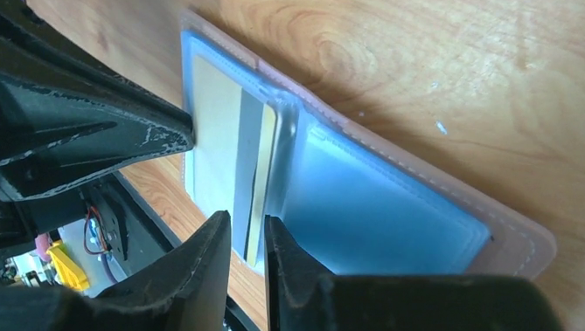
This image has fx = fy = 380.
- Given 50 mm, is the spot at <356, 135> nearer the camera than that? Reply YES or NO.
- NO.
- Given 420 mm, is the spot at <189, 137> nearer the camera than that? Reply YES or NO.
- YES.
- Given 1000 mm, is the spot at <100, 250> nearer the camera than that? Reply YES or NO.
- YES.
